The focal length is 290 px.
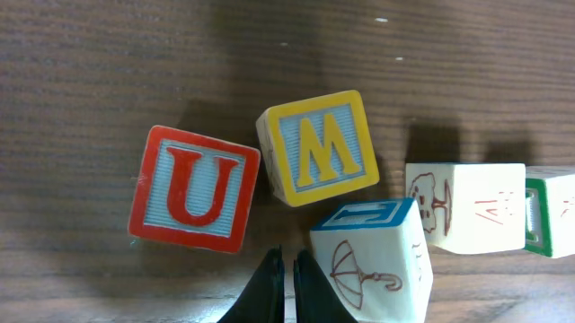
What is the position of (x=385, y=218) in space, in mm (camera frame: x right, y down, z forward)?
(31, 18, 95)

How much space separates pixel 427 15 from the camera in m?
0.129

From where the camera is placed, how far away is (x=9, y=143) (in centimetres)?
9.5

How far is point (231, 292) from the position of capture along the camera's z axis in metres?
0.111

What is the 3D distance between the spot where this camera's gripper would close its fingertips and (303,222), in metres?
0.025

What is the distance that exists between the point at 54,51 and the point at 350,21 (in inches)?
4.31

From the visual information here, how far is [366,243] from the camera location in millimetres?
91

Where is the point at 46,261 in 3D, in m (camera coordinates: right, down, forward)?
(-0.082, 0.034, 0.097)

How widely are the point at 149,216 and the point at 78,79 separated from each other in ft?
0.197

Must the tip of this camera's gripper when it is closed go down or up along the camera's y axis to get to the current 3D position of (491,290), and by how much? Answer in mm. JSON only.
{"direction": "down", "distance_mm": 28}

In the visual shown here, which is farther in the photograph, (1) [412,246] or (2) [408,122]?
(2) [408,122]

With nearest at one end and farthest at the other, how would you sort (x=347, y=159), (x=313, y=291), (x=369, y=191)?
1. (x=313, y=291)
2. (x=347, y=159)
3. (x=369, y=191)

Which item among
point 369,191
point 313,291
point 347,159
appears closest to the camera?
point 313,291

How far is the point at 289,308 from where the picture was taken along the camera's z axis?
116 millimetres

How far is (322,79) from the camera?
0.118 m

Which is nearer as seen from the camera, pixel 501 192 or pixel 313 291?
pixel 313 291

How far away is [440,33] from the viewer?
13.1cm

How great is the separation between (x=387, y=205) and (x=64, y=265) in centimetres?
11.5

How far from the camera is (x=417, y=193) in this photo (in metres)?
0.118

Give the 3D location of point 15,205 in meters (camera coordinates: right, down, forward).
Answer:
(-0.090, 0.015, 0.095)

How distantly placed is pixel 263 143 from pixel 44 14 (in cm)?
8.5

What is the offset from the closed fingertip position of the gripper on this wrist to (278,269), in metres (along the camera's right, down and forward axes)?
(-0.002, -0.004, -0.015)

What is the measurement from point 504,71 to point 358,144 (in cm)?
10.4

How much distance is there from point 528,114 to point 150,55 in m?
0.173

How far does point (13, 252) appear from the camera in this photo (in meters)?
0.095

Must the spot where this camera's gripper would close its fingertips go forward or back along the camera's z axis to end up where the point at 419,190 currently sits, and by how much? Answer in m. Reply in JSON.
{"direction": "forward", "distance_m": 0.021}
